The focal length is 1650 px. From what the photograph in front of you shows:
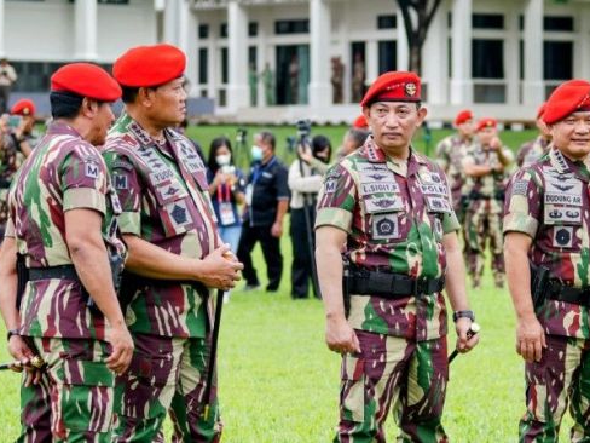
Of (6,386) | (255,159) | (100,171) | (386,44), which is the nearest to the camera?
(100,171)

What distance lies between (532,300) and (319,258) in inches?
46.3

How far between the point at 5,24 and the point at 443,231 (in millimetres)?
47526

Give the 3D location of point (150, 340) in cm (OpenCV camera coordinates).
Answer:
(-67, 55, 769)

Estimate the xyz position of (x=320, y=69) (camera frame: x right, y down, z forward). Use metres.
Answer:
(1.03, -5.98, 65.18)

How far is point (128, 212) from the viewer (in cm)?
762

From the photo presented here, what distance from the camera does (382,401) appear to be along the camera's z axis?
26.3ft

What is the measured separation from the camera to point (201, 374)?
25.9ft

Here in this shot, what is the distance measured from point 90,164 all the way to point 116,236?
21.5 inches

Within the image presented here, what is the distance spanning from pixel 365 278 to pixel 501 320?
34.2ft

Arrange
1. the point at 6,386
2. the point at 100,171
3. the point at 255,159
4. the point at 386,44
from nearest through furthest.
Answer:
the point at 100,171
the point at 6,386
the point at 255,159
the point at 386,44

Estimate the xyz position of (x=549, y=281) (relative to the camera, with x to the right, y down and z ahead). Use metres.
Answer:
(1.30, 0.31, 8.45)

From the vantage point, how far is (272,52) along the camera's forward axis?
229 feet

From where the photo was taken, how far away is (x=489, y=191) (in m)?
22.3

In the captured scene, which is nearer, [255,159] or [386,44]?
[255,159]

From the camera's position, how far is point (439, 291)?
8.18 m

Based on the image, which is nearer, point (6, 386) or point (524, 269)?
point (524, 269)

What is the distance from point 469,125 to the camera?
22640 millimetres

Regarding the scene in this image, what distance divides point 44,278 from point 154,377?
761 millimetres

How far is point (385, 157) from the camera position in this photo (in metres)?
8.23

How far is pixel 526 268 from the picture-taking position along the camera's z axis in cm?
837

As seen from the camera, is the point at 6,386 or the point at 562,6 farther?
the point at 562,6

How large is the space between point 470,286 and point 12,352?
15505 mm
